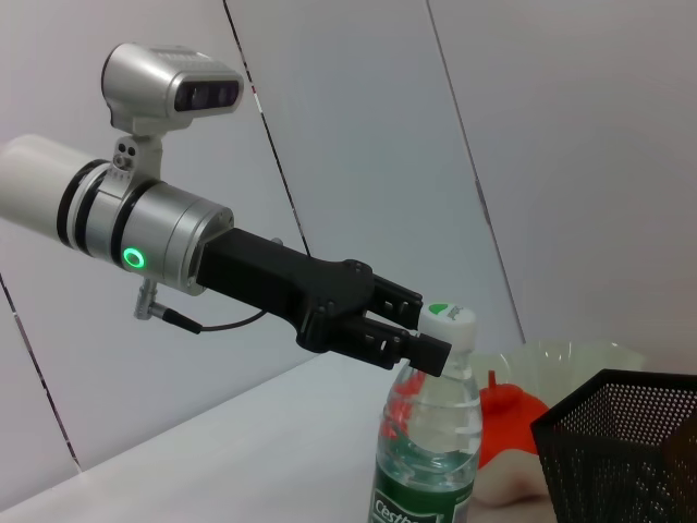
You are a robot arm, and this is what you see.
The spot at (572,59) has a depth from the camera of 52.6 cm.
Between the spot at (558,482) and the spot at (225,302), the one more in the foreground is the spot at (558,482).
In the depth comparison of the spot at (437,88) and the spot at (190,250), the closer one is the spot at (190,250).
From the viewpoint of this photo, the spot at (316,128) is 87.2 cm away.
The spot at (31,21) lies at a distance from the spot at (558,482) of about 81.7 cm.
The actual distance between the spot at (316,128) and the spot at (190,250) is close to 53.5 cm.
